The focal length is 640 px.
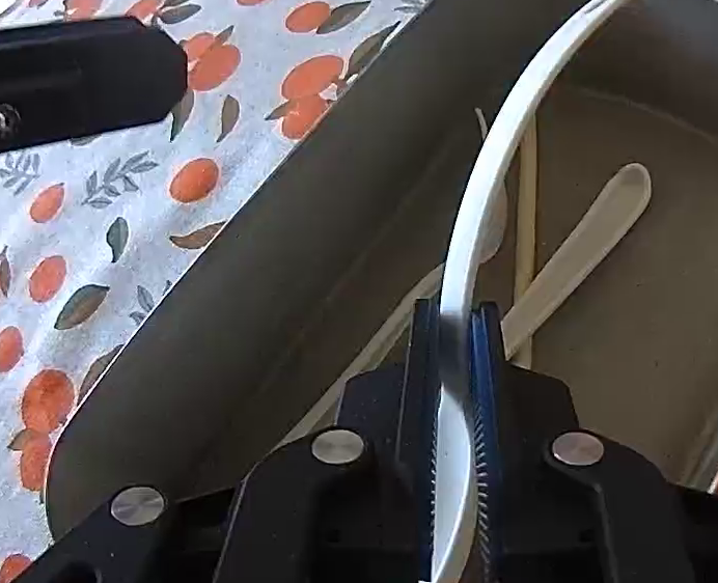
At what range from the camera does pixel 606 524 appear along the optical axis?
2.60 inches

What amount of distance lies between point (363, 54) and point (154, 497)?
0.208m

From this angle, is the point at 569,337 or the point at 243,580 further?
the point at 569,337

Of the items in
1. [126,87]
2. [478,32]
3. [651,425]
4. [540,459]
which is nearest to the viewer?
[540,459]

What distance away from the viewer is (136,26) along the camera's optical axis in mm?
110

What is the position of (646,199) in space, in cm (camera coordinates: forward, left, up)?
(17.2, -8.4, 2.5)

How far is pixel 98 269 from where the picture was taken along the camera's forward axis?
23.5cm

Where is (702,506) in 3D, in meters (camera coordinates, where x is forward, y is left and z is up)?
(0.073, -0.043, -0.031)

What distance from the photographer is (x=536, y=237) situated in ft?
0.602

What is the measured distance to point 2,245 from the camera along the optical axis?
260 mm

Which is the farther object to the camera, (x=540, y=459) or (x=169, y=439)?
(x=169, y=439)

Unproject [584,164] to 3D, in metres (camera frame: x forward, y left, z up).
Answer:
(0.189, -0.071, 0.039)

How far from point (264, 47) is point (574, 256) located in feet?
0.557

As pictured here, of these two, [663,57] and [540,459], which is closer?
[540,459]

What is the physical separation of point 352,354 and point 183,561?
0.116 meters

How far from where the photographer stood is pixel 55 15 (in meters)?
0.347

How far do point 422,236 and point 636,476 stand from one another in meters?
0.132

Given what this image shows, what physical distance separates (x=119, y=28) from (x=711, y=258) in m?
0.162

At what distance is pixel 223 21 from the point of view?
28.4cm

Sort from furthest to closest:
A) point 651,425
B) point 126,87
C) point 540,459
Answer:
point 651,425 → point 126,87 → point 540,459

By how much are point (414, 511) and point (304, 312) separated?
11.6 cm

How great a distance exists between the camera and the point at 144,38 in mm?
107

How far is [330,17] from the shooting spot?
0.263m
